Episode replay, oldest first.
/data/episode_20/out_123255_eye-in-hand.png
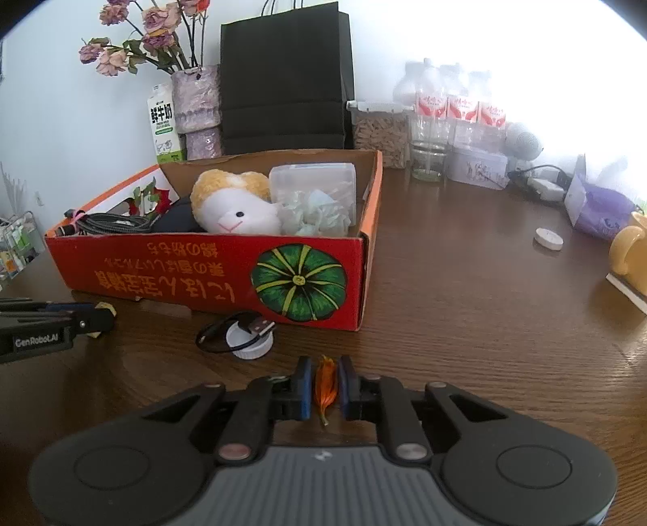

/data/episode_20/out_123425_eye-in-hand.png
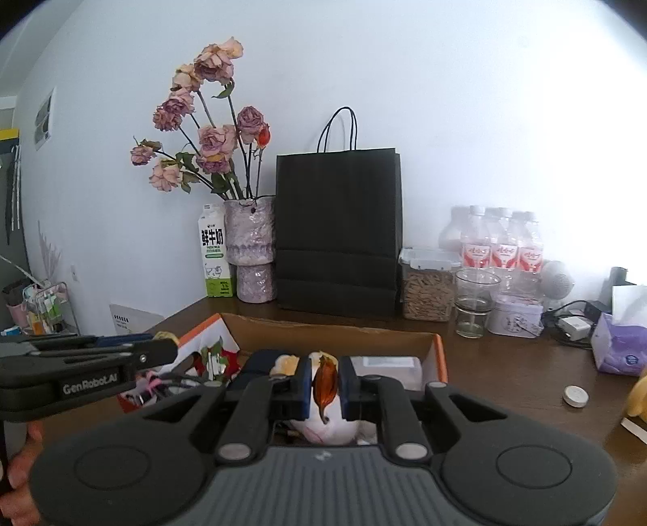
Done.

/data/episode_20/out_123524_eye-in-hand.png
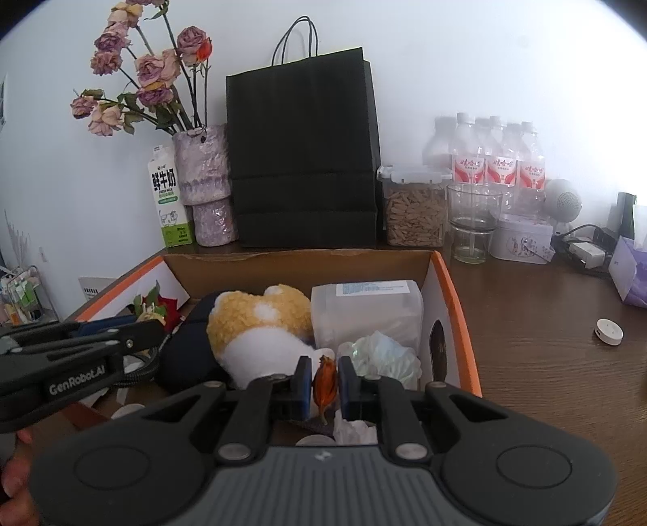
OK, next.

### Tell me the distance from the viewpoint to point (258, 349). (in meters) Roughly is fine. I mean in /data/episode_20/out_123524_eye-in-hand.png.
0.19 meters

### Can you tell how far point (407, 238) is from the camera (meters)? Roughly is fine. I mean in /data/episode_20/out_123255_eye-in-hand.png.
0.30 meters

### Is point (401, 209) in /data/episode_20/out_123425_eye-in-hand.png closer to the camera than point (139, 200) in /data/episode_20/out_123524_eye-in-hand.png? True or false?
true

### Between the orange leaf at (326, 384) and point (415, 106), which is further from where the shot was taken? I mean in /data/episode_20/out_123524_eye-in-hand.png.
point (415, 106)

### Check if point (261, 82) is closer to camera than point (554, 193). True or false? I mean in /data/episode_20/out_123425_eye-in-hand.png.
false

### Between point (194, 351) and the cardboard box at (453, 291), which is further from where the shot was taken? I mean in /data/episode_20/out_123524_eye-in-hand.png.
point (194, 351)

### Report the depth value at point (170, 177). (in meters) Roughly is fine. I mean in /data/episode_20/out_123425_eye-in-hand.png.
0.55 meters

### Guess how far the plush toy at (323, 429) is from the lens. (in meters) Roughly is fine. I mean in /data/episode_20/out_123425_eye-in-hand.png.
0.26 meters

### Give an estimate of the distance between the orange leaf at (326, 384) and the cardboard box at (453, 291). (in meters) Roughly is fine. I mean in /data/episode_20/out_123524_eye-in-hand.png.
0.13 meters

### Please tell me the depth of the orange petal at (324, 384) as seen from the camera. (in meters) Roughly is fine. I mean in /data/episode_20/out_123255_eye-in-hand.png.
0.13 meters

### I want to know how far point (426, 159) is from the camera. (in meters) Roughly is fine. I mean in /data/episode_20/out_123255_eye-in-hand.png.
0.45 meters

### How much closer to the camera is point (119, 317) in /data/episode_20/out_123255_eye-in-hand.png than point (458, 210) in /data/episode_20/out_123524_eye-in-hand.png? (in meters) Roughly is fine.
0.21 meters

